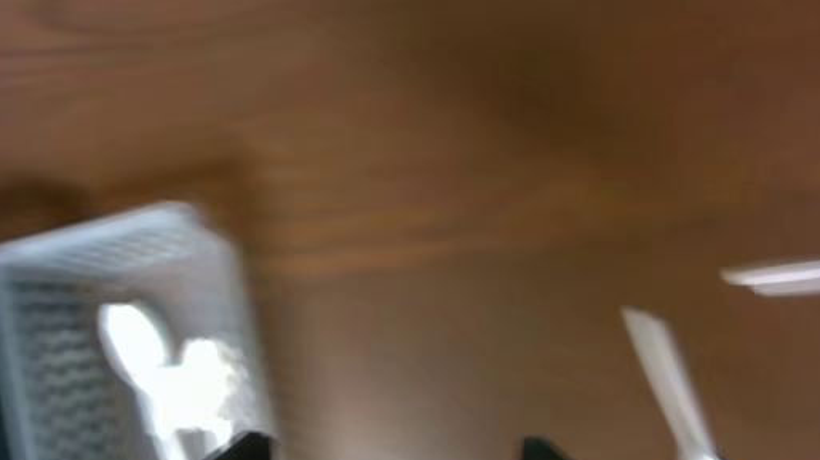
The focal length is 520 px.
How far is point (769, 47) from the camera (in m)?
0.366
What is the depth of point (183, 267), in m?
0.380
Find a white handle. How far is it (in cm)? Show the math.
Location: (660, 360)
Edge pixels: (641, 311), (700, 454)
Size in the image = √((700 - 641)² + (454 - 311)²) = 155 px
Physical size ≈ 10.6 cm
Distance = focal length × physical size / size in the image = 520 × 10.6 / 155 = 35.6 cm
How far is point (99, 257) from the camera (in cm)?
34.2
